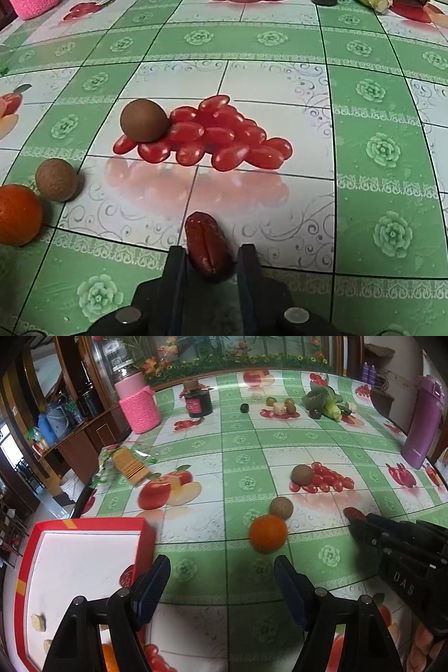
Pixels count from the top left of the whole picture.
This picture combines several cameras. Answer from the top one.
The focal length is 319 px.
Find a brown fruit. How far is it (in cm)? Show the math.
Location: (143, 121)
Edge pixels: (126, 105), (160, 139)
Span in the image = √((160 − 126)² + (139 − 105)²) = 48 px
Physical span ≈ 2.6 cm
Depth = focal length × physical span ÷ span in the image = 319 × 2.6 ÷ 48 = 17.3 cm
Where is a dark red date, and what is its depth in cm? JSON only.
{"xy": [208, 244], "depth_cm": 12.4}
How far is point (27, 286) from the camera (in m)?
0.132
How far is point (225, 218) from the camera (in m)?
0.141
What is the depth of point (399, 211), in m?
0.129
